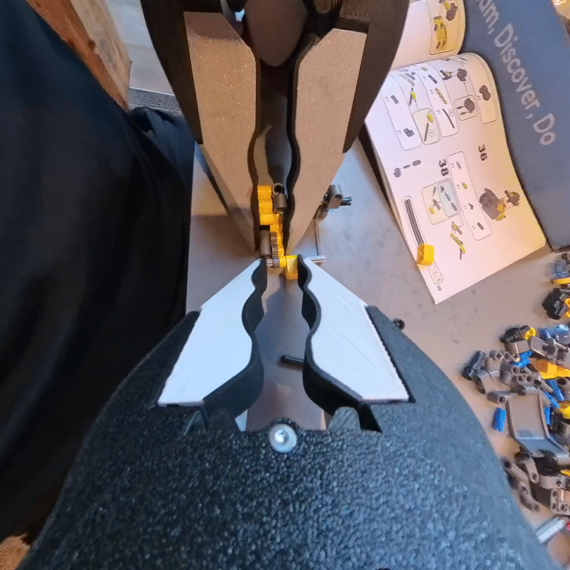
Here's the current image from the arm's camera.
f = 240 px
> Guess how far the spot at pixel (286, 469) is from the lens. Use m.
approx. 0.047 metres
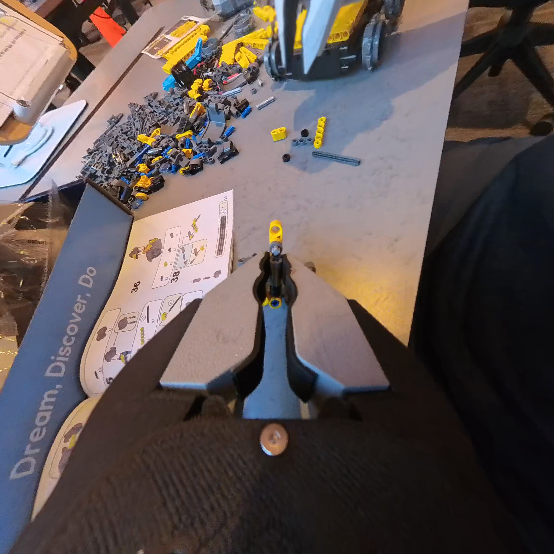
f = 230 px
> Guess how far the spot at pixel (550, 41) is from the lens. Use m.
approx. 0.828 metres
